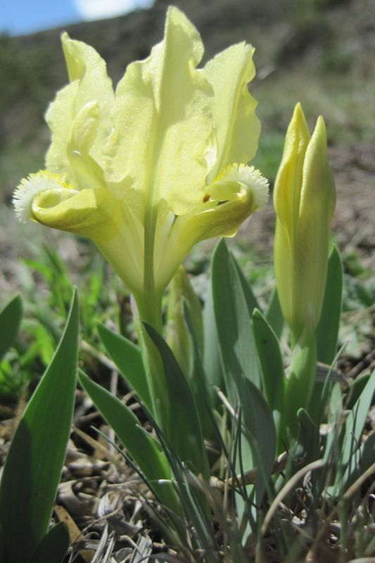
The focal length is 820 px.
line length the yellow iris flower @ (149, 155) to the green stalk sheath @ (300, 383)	7.5 centimeters
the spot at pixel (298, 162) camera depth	22.2 centimeters
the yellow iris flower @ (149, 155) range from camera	21.1 centimeters
